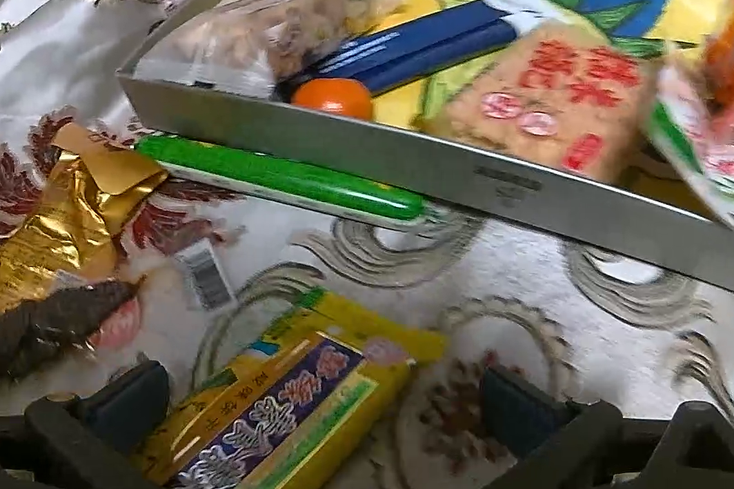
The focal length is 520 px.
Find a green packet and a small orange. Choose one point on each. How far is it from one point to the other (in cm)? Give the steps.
Green packet: at (274, 178), depth ≈ 21.2 cm
Small orange: at (347, 97), depth ≈ 19.5 cm
Offset in the image plane ≈ 4.2 cm
Depth offset = 21.2 - 19.5 = 1.7 cm
Total distance = sqrt(offset in the image plane^2 + depth offset^2) = sqrt(4.2^2 + 1.7^2) = 4.5 cm
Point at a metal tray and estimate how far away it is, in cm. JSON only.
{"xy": [561, 203], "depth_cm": 16.5}
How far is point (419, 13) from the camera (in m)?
0.276
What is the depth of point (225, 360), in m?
0.172
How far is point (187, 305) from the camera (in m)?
0.186
